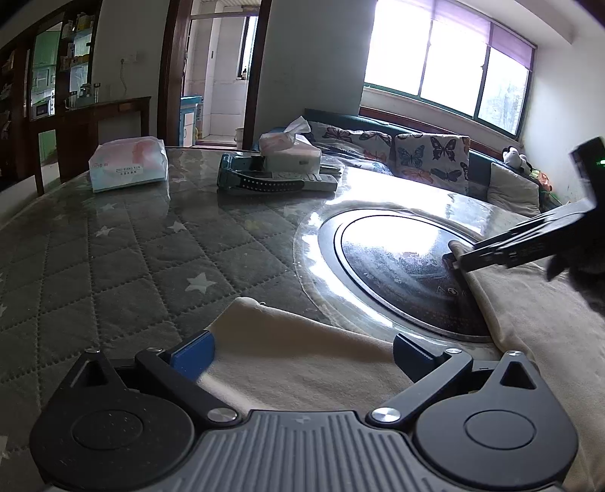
Q1. Guess how far the surface at x=512, y=194 is from the lens.
A: 84.2 centimetres B: 377.2 centimetres C: 178.2 centimetres D: 39.8 centimetres
A1. C

Q2. Which of the black round hotplate at x=397, y=265 and the wrapped tissue pack at x=129, y=165 is at the greater distance from the camera?
A: the black round hotplate B: the wrapped tissue pack
A2. B

Q3. How much farther than the quilted round table at x=132, y=246 is the open tissue box at x=291, y=148 from the camera?
A: 18.1 centimetres B: 9.1 centimetres C: 4.5 centimetres D: 36.2 centimetres
A3. A

Q4. For this image, determine the depth of the cream cloth at x=287, y=341.
A: 17.4 centimetres B: 30.6 centimetres
A4. A

Q5. The surface at x=359, y=404 or the dark strap at x=265, y=184: which one is nearer the camera?
A: the dark strap at x=265, y=184 B: the surface at x=359, y=404
A5. B

